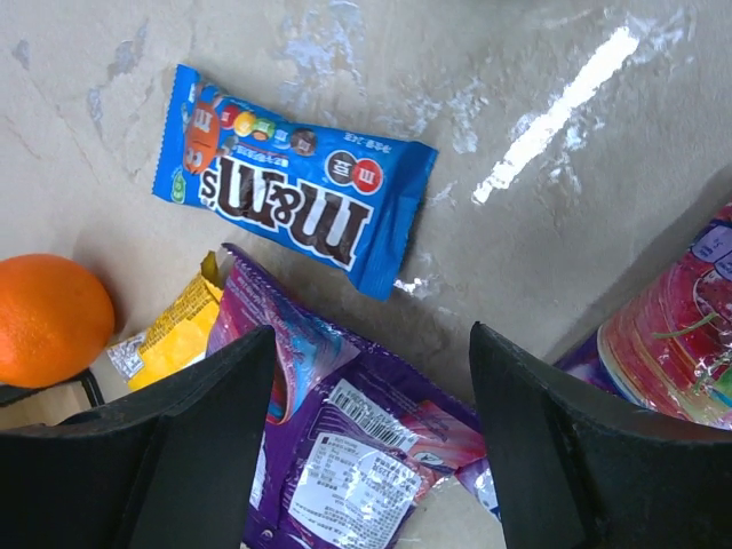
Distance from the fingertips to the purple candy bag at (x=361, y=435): 5.6 cm.
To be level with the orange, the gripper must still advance 5.8 cm.
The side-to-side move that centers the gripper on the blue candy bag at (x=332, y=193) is 1.6 cm to the left.
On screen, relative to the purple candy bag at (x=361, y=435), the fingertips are higher.
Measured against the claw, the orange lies left.
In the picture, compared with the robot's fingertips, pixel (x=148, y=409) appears lower.
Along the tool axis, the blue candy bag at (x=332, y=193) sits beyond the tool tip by 6.2 cm.
